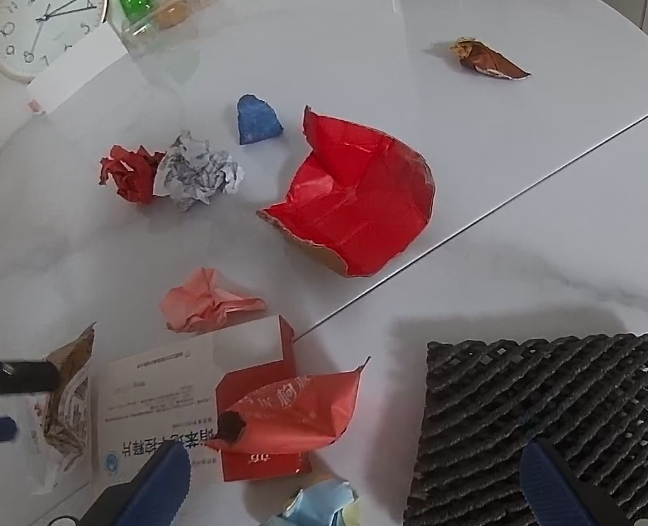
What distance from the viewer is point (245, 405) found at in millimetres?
148

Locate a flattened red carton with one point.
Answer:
[246, 381]

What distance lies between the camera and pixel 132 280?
28.0 centimetres

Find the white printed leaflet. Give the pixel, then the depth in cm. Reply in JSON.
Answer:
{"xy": [153, 404], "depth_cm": 19.8}

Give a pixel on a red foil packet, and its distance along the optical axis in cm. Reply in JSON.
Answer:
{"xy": [296, 417], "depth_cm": 14.3}

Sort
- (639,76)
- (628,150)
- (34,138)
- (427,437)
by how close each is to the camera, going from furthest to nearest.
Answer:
(34,138) > (639,76) > (628,150) > (427,437)

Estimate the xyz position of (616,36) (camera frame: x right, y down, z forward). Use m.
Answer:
(0.313, -0.277, 0.308)

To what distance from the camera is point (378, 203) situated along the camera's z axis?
0.237 m

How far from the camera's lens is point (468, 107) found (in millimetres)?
281

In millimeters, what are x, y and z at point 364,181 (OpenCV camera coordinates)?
(24, -51, 245)

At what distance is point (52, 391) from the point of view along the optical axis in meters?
0.184

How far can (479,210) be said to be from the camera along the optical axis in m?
0.229

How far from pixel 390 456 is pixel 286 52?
0.408m

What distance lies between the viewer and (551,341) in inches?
6.95

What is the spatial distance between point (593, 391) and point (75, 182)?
511mm

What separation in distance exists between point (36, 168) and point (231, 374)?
535 millimetres

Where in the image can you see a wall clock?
(45, 17)

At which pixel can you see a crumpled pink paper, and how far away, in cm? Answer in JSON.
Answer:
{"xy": [207, 306], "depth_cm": 22.4}

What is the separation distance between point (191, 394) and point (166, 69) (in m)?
0.478

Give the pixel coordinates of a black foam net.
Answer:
(544, 391)

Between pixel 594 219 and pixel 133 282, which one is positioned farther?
pixel 133 282

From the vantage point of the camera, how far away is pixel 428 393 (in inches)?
6.70
